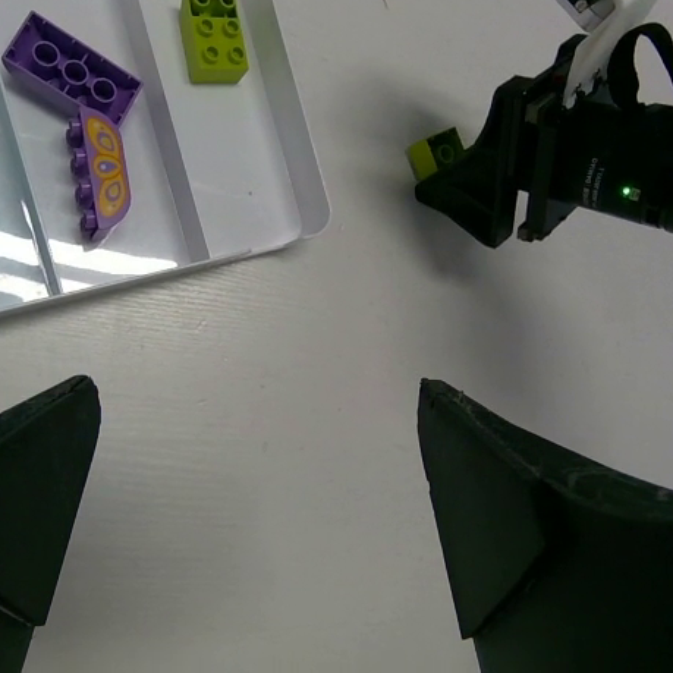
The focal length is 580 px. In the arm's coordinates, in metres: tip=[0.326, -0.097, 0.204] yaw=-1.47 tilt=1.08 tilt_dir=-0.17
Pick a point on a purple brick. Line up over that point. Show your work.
Purple brick: pixel (57, 68)
Spot straight below the gripper: (113, 395)
Gap right in the picture: about -0.041 m
Gap up in the picture: about 0.170 m
Picture right, in the arm's axes = (cos(yaw), sin(yaw)) = (cos(-1.47), sin(-1.47)) = (0.101, -0.995)
Picture up, in the arm's axes = (-sin(yaw), cos(yaw)) = (0.995, 0.101)
Move = gap right * picture right + gap up * picture up = -0.041 * (0.101, -0.995) + 0.170 * (0.995, 0.101) = (0.165, 0.058) m
Goal = tip + move = (0.326, -0.097) + (0.165, 0.058) = (0.491, -0.039) m
Distance to move = sqrt(0.165^2 + 0.058^2) = 0.175 m
Lined up already (within 0.02 m)? 0.175 >= 0.02, so no
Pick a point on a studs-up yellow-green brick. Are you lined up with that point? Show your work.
Studs-up yellow-green brick: pixel (210, 27)
Spot straight below the gripper: (113, 395)
Gap right in the picture: about 0.041 m
Gap up in the picture: about 0.214 m
Picture right, in the arm's axes = (cos(yaw), sin(yaw)) = (cos(-1.47), sin(-1.47)) = (0.101, -0.995)
Picture up, in the arm's axes = (-sin(yaw), cos(yaw)) = (0.995, 0.101)
Move = gap right * picture right + gap up * picture up = 0.041 * (0.101, -0.995) + 0.214 * (0.995, 0.101) = (0.217, -0.019) m
Goal = tip + move = (0.326, -0.097) + (0.217, -0.019) = (0.543, -0.116) m
Distance to move = sqrt(0.217^2 + (-0.019)^2) = 0.218 m
Lined up (within 0.02 m)? 0.218 >= 0.02, so no
